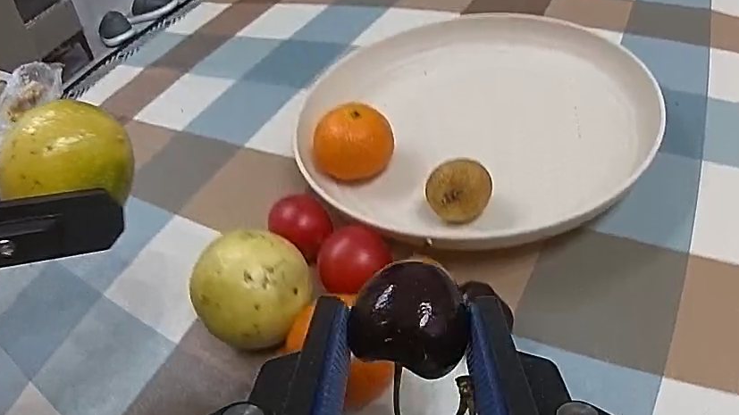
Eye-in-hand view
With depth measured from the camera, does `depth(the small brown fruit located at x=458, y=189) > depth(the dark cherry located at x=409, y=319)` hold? yes
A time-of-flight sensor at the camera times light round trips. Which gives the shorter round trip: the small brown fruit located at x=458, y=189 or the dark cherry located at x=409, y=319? the dark cherry
